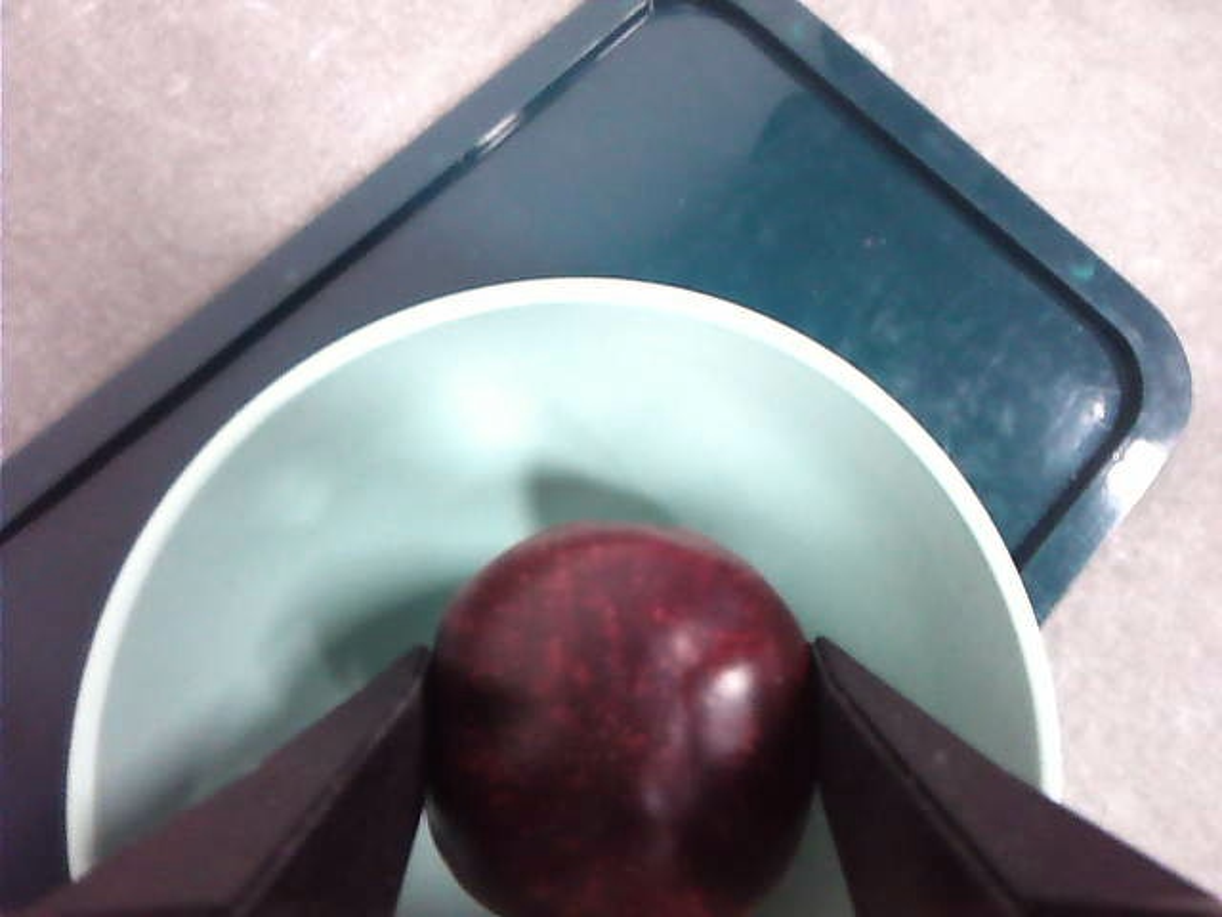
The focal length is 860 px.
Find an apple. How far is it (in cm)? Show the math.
Pixel: (621, 679)
Edges: (432, 720), (812, 720)
Size in pixels = 812 - 432 = 380 px
True size ≈ 4.8 cm
Depth = focal length · true size / size in pixels = 860 · 4.8 / 380 = 10.9 cm
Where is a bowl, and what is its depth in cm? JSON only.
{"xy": [489, 415], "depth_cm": 14.5}
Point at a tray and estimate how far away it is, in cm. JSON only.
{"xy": [715, 148], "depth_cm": 19.9}
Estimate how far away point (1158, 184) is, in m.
0.213
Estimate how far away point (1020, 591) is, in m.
0.120
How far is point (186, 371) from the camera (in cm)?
16.9
